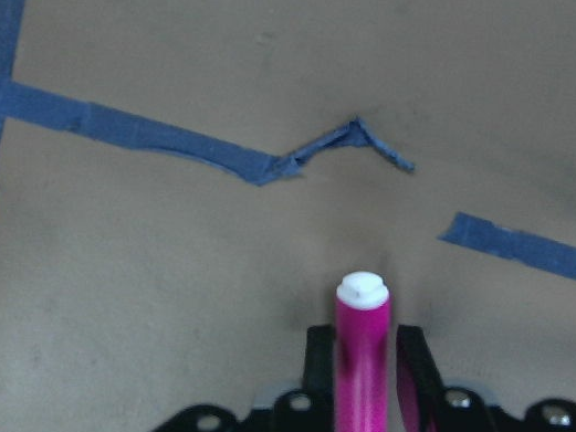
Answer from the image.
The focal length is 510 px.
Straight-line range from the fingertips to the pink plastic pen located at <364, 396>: 1.4 cm.
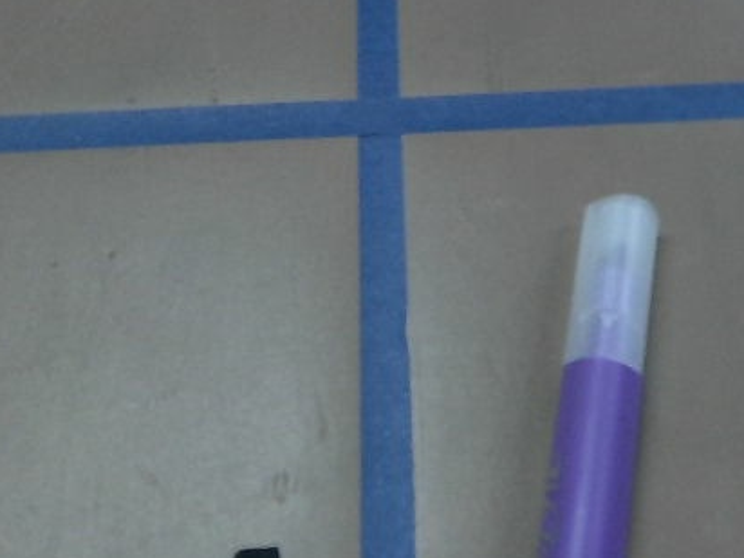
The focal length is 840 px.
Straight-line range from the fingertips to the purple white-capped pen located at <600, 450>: 2.5 cm.
